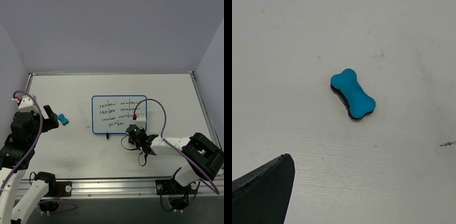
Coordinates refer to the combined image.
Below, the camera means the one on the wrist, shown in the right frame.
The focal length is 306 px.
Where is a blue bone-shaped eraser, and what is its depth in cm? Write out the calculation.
Pixel: (352, 94)
Edges: (339, 73), (366, 115)
Apparent span = sqrt((366 - 339)^2 + (115 - 73)^2) = 50 px
True span: about 7.2 cm
Depth = focal length * true span / apparent span = 306 * 7.2 / 50 = 44.1 cm
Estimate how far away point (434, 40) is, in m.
0.50
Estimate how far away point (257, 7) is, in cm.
45.7
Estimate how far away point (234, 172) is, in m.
0.39
